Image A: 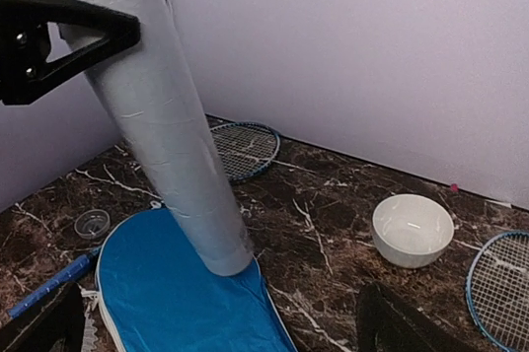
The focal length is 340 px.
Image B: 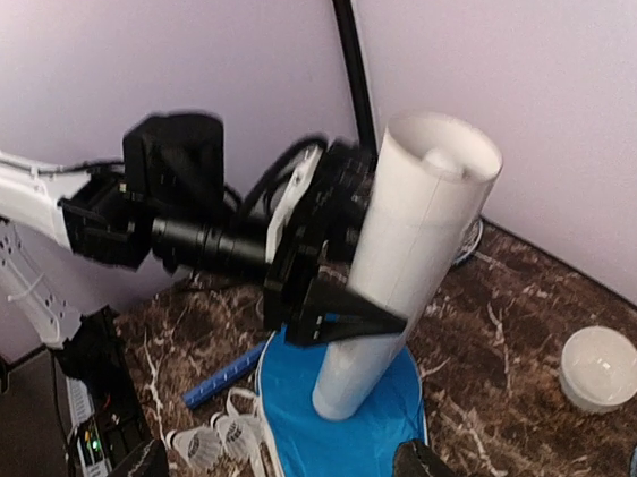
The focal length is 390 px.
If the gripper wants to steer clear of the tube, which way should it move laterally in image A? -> Right
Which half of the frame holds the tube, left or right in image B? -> Right
